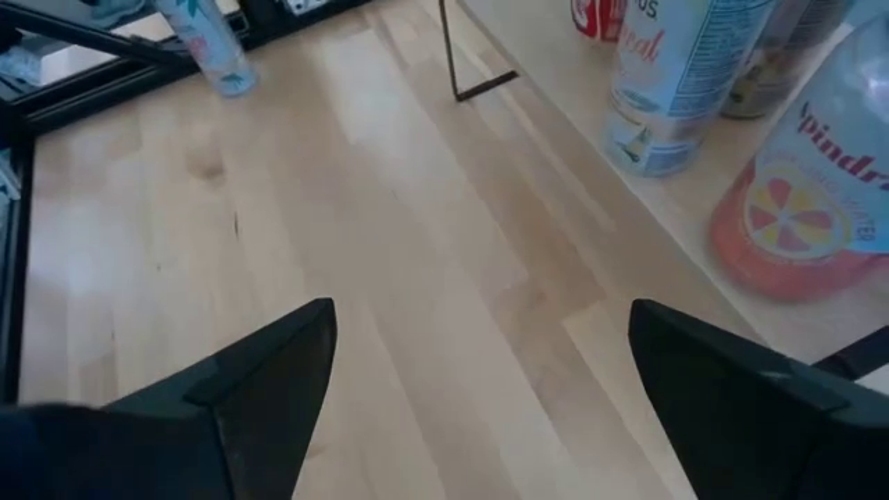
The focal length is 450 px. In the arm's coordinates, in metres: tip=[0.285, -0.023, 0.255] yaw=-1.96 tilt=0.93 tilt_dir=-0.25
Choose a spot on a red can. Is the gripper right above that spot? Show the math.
Red can: at (600, 21)
Going straight down, the gripper lands at: (521, 464)
Error right in the picture: about 0.077 m
Error up in the picture: about 0.237 m
Picture right, in the arm's axes = (cos(yaw), sin(yaw)) = (cos(-1.96), sin(-1.96)) = (-0.379, -0.925)
Picture up, in the arm's axes = (-sin(yaw), cos(yaw)) = (0.925, -0.379)
Move = error right * picture right + error up * picture up = 0.077 * (-0.379, -0.925) + 0.237 * (0.925, -0.379) = (0.190, -0.161) m
Goal = tip + move = (0.285, -0.023) + (0.190, -0.161) = (0.475, -0.184) m
Length of the move = sqrt(0.190^2 + (-0.161)^2) = 0.249 m
Lined up (within 0.02 m)? 0.249 >= 0.02, so no
